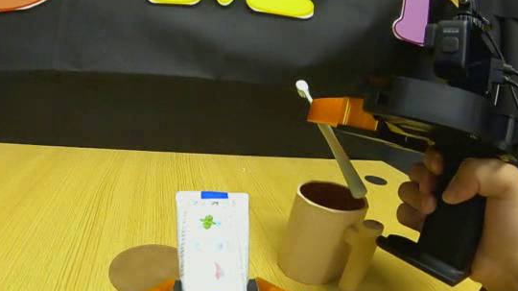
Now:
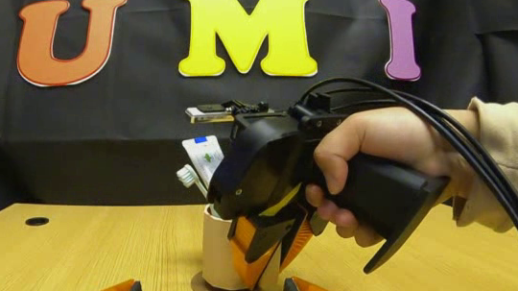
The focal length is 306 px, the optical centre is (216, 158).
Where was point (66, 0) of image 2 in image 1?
out of view
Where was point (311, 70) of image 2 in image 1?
[305, 12]
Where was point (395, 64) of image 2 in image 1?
[404, 24]
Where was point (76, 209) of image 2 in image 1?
[15, 149]
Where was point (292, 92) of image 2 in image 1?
[280, 33]
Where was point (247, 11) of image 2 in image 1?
out of view
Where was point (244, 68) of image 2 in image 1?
[225, 0]
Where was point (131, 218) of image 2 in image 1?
[67, 165]
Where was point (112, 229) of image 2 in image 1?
[41, 177]
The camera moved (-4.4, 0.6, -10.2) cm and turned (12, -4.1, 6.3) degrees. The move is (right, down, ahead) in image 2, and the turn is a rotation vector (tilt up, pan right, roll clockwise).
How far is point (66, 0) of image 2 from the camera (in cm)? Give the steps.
Match in image 1: out of view, so can't triangulate
Depth by eye ≈ 62.4 cm
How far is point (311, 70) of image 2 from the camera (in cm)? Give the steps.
Match in image 1: (305, 12)
Lens distortion: too large to triangulate
Depth by eye ≈ 71.5 cm
